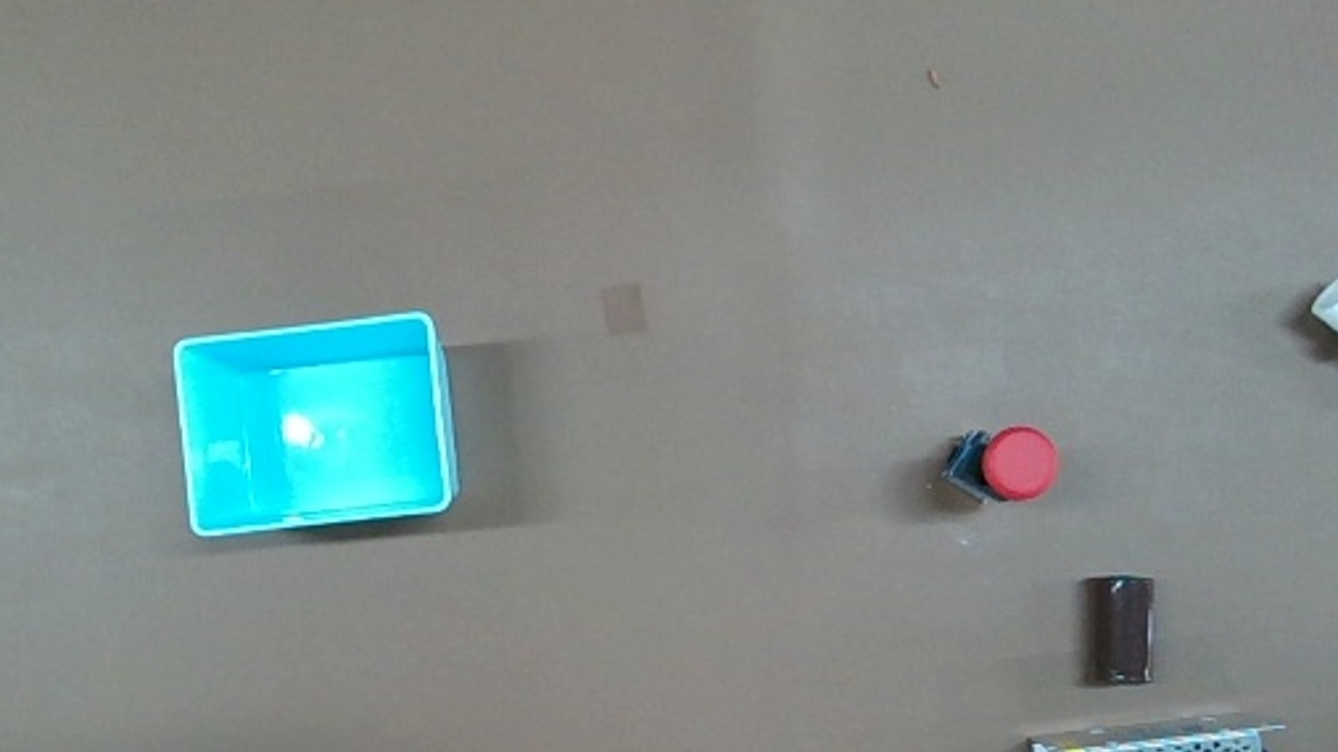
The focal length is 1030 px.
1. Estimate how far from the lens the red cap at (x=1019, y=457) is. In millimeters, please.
It's about 529 millimeters away.
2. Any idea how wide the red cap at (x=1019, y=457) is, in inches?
Something like 1.5 inches.
